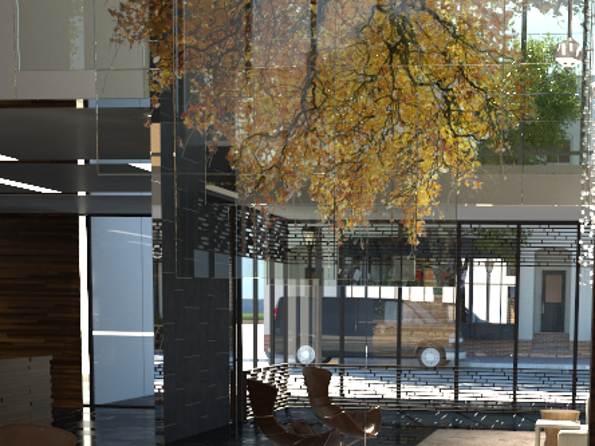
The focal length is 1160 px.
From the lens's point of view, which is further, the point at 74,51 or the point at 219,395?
the point at 219,395

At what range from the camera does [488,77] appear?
6296 mm

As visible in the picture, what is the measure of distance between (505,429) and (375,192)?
178cm

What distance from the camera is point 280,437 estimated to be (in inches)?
291

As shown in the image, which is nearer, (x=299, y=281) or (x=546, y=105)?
(x=546, y=105)

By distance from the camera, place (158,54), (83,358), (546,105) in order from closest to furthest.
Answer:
(546,105) < (158,54) < (83,358)

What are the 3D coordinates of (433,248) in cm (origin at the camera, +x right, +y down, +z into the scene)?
(84, 15, 723)

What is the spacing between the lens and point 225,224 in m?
6.60

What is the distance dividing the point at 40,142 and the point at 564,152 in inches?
203

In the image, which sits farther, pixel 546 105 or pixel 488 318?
pixel 488 318

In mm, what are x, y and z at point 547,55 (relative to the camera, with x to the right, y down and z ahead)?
(1311, -864, 6227)

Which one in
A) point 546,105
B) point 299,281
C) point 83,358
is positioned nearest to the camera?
point 546,105

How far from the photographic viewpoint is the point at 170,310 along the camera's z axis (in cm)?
762

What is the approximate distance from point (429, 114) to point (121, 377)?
1188 cm

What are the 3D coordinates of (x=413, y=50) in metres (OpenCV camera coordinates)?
(0.63, -0.90, 6.41)

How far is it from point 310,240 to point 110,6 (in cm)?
169

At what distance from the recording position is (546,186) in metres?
7.08

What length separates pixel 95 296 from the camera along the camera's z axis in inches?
692

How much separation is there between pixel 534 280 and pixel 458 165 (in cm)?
115

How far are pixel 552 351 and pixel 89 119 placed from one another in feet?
12.3

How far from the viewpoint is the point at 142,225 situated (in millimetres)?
17468

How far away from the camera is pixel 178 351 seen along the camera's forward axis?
7.59 meters

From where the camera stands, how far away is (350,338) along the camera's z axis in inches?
288
